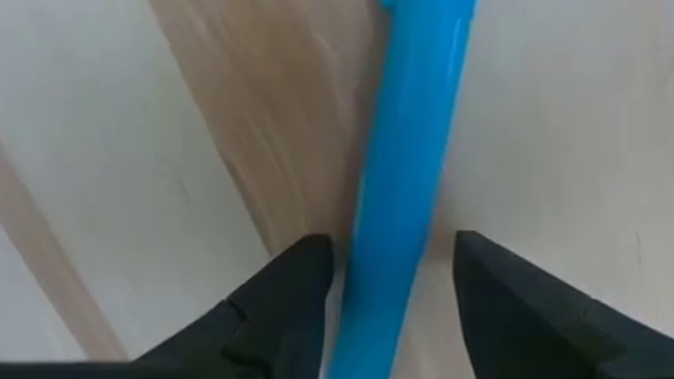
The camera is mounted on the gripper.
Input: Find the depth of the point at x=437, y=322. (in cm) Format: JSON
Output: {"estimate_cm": 11.7}
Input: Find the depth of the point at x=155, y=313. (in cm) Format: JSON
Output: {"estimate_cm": 11.0}
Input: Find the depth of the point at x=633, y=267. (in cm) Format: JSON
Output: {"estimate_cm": 11.9}
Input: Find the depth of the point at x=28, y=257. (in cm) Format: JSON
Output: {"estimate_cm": 10.3}
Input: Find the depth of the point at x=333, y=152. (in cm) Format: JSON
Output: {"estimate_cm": 10.3}
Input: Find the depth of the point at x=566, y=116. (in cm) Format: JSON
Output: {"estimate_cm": 10.6}
